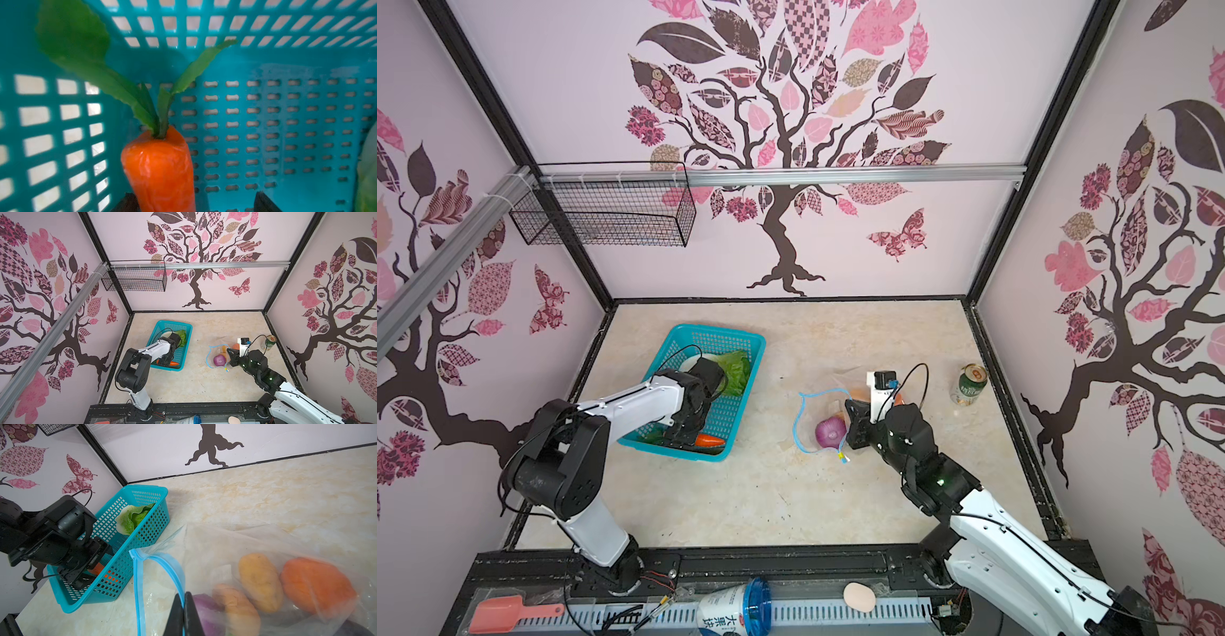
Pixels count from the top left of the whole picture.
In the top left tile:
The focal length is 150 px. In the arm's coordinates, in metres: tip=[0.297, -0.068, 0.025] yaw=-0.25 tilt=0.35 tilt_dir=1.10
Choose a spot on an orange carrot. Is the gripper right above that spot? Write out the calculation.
Orange carrot: at (162, 186)
Where the gripper would land: (192, 203)
Gap right in the picture ~ -0.015 m
Gap up in the picture ~ 0.024 m
Picture right, in the arm's axes = (cos(yaw), sin(yaw)) = (cos(-0.25), sin(-0.25)) = (0.969, -0.247)
Picture up, in the arm's axes = (-sin(yaw), cos(yaw)) = (0.247, 0.969)
Move = gap right * picture right + gap up * picture up = -0.015 * (0.969, -0.247) + 0.024 * (0.247, 0.969) = (-0.009, 0.027) m
New position = tip + move = (0.297, -0.068) + (-0.009, 0.027) = (0.288, -0.041) m
Length of the move = sqrt((-0.009)**2 + 0.027**2) = 0.028 m
Lined up (within 0.02 m)? 0.028 >= 0.02, so no
